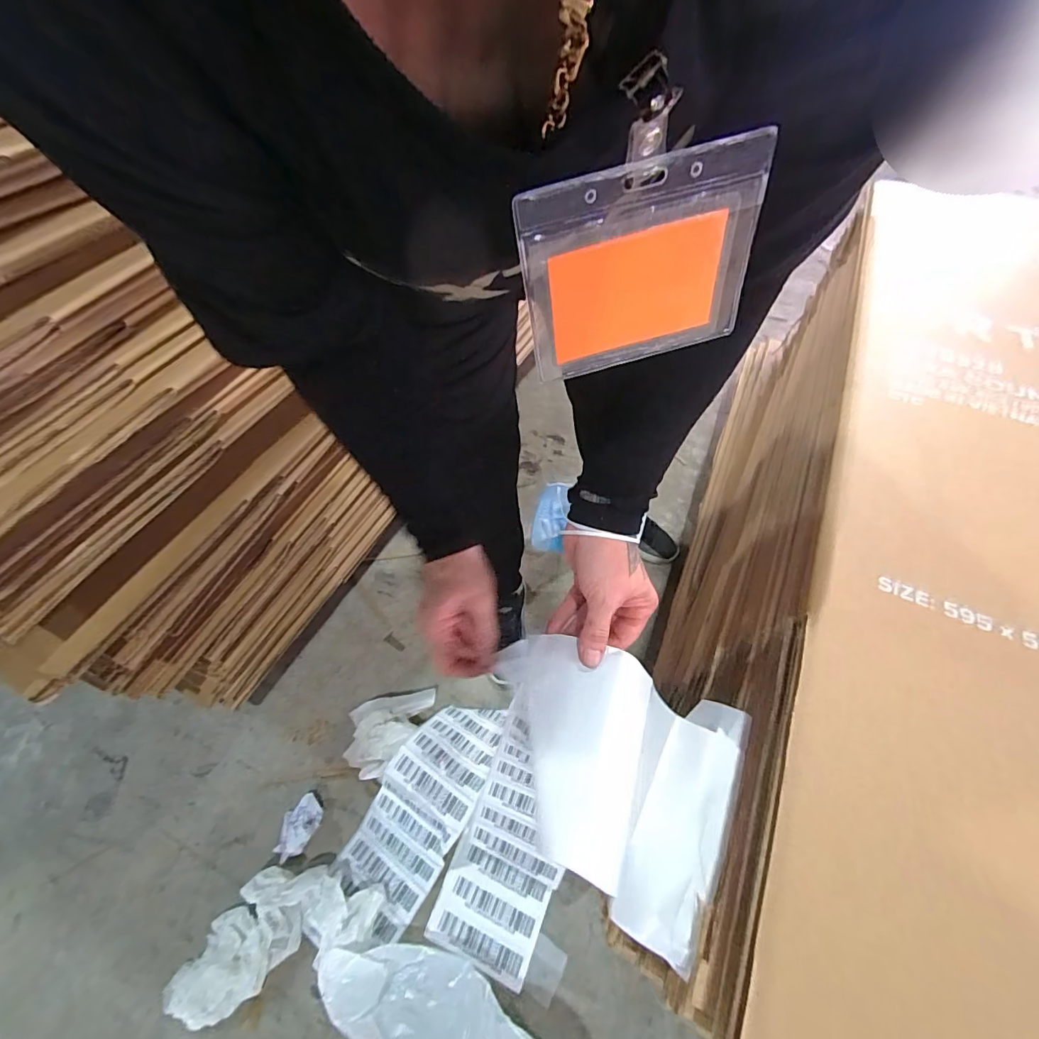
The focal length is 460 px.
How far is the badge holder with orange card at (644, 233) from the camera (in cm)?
18.9
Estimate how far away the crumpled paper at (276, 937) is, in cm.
67.4
